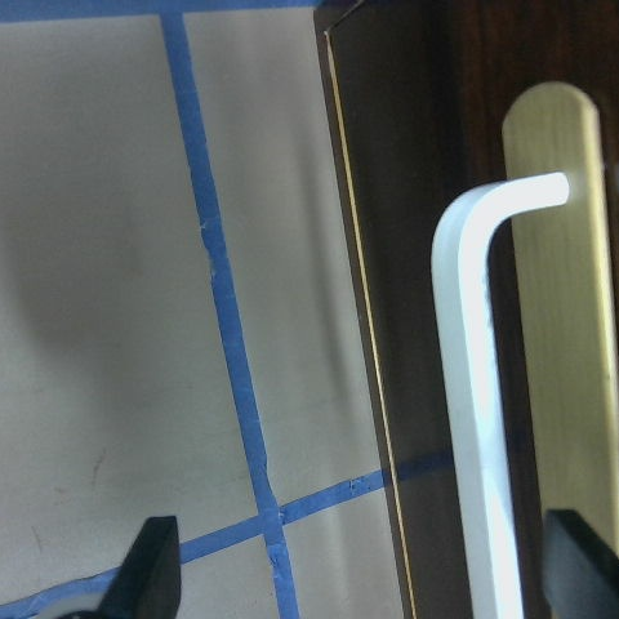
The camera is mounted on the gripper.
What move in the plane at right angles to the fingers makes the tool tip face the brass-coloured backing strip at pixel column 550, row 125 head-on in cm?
right by 4.4 cm, up by 10.3 cm
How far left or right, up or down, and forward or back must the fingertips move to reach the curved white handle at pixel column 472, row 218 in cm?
right by 2.4 cm, up by 8.1 cm, back by 1.6 cm
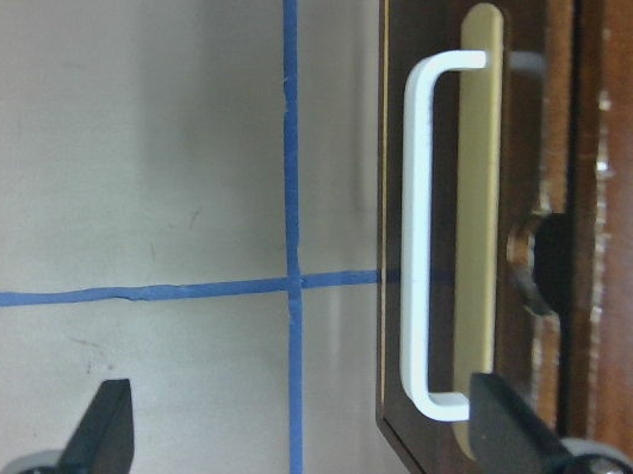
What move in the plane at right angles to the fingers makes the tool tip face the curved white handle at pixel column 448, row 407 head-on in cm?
right by 7.5 cm, down by 5.2 cm
